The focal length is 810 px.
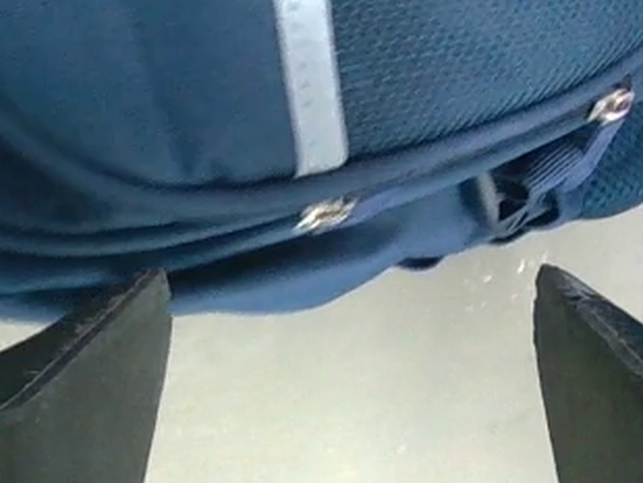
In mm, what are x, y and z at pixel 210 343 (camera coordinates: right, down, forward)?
(-34, 31, 250)

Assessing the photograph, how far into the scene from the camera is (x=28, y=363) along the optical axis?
0.328 feet

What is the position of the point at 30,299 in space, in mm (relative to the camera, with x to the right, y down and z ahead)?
(-56, 11, 159)

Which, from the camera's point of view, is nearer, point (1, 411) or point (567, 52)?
point (1, 411)

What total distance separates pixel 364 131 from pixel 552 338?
1.89 inches

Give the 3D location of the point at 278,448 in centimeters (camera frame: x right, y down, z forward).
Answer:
(-1.4, 6.9, 27.8)

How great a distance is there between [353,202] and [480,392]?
0.616 ft

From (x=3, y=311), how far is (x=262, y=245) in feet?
0.184

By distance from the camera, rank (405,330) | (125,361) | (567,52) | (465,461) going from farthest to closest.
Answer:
(465,461) > (405,330) > (567,52) > (125,361)

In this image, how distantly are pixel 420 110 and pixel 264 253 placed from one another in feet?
0.181

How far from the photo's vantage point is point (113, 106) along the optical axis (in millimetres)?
124

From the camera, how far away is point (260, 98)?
0.130 meters

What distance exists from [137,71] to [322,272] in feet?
0.275

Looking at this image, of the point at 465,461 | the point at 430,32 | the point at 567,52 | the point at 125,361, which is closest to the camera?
the point at 125,361

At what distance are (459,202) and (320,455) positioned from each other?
11.7 centimetres

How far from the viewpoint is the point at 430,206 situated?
0.209m

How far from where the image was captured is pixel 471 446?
0.338 m

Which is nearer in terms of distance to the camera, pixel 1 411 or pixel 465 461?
pixel 1 411

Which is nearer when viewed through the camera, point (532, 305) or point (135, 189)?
point (135, 189)

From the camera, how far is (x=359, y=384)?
29.1cm

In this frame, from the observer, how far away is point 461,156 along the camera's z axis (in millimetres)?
159

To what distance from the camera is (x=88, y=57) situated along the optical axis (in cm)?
11.8

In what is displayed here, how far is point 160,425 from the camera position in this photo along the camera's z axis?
0.817ft
